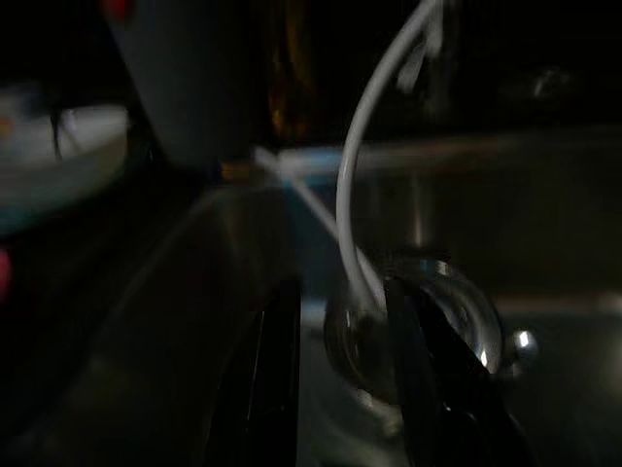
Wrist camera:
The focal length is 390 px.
(1) Determine the distance from the surface at (x=70, y=383) to the surface at (x=298, y=117).
Solution: Approximately 12.8 in.
(2) Camera-to-surface at (x=216, y=50) range?
Solution: It's 13.9 in away.
(3) Which of these two is further from the camera: the surface at (x=90, y=149), the surface at (x=287, y=45)?
Solution: It's the surface at (x=287, y=45).
(4) How much distance separates the camera from the surface at (x=70, y=383)?
Solution: It's about 9.3 in away.
